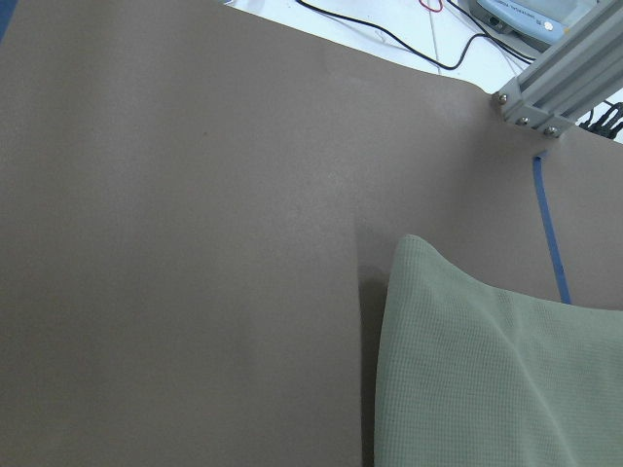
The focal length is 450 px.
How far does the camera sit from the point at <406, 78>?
approximately 37.3 cm
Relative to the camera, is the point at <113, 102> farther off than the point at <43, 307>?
yes
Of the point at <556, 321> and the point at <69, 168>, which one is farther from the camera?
the point at <556, 321>
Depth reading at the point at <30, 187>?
approximately 22.4 cm
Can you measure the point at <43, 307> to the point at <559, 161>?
approximately 41.2 cm
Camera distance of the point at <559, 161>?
approximately 40.8 cm
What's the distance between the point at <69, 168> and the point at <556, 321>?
approximately 32.9 cm
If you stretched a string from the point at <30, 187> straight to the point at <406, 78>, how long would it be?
approximately 28.4 cm
